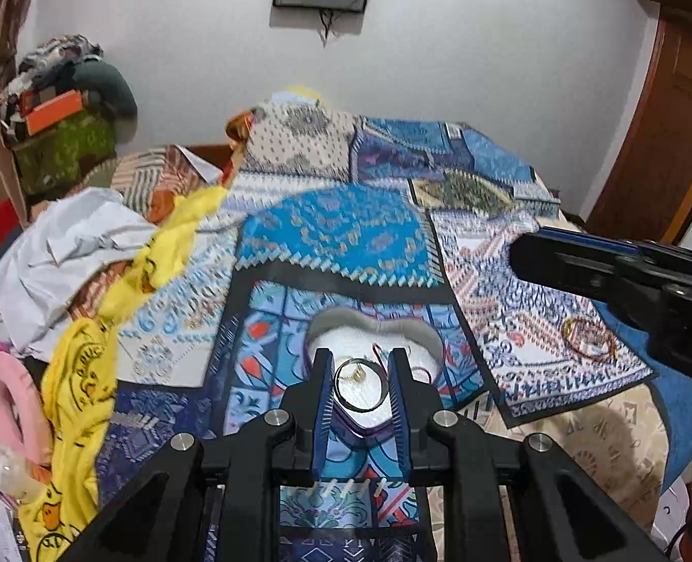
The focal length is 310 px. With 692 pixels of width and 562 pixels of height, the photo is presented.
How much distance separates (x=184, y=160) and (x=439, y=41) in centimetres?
123.4

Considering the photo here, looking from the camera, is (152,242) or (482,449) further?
(152,242)

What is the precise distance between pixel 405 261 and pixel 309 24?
52.50 inches

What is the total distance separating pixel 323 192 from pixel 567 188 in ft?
6.997

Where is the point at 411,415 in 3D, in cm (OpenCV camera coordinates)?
(1.8, 3.8, 8.2)

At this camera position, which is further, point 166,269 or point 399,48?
point 399,48

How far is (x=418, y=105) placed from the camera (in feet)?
4.446

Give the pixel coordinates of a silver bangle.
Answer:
(360,385)

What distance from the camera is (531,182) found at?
71.8 cm

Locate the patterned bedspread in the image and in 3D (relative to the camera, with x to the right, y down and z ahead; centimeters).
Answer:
[341, 237], at (-0.5, -4.9, 34.8)

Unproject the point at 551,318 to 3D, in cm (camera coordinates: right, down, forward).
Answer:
(18.7, 3.5, 24.0)

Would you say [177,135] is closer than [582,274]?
No

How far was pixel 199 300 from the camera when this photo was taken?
0.279 meters

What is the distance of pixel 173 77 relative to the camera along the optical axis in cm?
109.6

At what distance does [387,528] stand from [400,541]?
0.039ft

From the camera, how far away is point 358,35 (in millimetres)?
1091

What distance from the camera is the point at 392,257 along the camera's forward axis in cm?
33.6

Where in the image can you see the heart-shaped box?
(430,344)

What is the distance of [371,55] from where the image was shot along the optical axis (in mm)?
1165

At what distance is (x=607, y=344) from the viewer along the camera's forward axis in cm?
21.4
